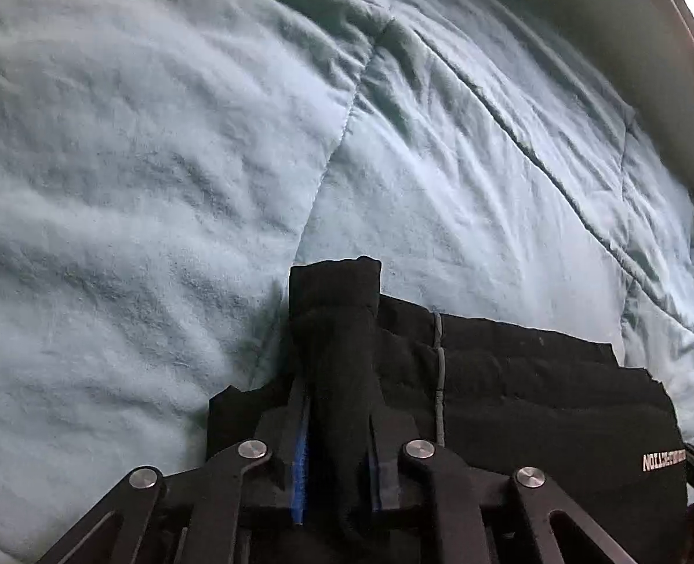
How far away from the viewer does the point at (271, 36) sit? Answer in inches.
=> 5.7
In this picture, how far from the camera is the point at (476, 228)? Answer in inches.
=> 7.5
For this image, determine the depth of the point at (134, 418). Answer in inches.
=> 3.7
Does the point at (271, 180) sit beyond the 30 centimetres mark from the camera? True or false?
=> False.
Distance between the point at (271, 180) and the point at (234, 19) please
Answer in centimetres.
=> 9.5
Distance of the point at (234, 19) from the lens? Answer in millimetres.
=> 137
